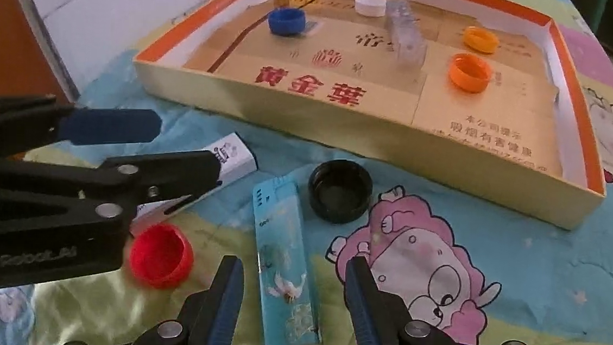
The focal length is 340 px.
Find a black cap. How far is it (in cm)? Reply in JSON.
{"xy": [340, 184], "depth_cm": 15.9}
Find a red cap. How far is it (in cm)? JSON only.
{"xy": [162, 256], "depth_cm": 14.9}
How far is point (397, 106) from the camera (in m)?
0.198
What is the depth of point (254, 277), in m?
0.141
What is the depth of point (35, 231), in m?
0.064
